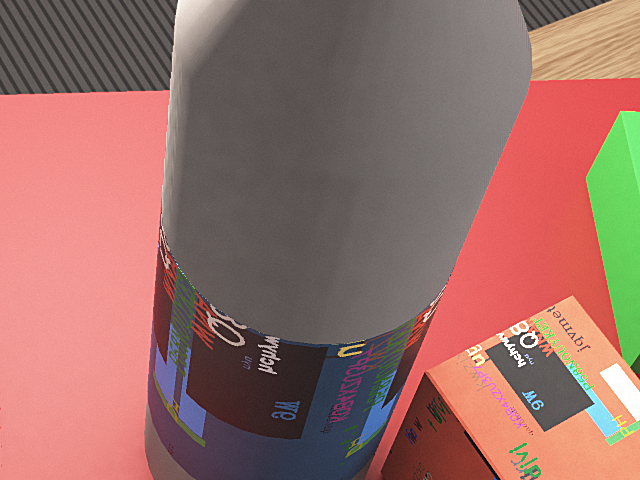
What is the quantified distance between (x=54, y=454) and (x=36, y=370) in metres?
0.036

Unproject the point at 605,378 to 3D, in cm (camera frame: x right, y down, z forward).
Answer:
(9.7, 4.7, 45.5)

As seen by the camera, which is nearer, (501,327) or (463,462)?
(463,462)

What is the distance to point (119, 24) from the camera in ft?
7.909

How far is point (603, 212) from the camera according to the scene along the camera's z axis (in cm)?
58.7

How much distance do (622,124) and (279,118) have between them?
0.997 ft

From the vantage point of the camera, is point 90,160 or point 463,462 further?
point 90,160

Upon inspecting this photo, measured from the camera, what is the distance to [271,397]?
15.50 inches

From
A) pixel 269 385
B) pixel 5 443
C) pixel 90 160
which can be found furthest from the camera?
pixel 90 160

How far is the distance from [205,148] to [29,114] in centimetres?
28.7

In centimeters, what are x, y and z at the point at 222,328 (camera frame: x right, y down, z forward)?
(-2.7, 2.5, 37.3)

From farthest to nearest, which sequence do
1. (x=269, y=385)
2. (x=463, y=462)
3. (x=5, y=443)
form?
(x=5, y=443)
(x=463, y=462)
(x=269, y=385)

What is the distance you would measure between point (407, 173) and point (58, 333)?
10.38 inches

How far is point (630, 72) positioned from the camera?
4.303 ft

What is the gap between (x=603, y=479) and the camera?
43.4 cm

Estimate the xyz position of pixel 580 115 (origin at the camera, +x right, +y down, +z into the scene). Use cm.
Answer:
(12.3, -5.9, 63.2)

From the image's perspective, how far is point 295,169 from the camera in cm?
30.3

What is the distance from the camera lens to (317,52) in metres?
0.289

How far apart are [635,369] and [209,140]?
0.970 feet

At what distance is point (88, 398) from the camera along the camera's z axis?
517 mm

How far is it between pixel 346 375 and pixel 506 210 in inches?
9.03

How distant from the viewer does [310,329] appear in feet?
1.178

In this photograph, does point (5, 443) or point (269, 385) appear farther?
point (5, 443)
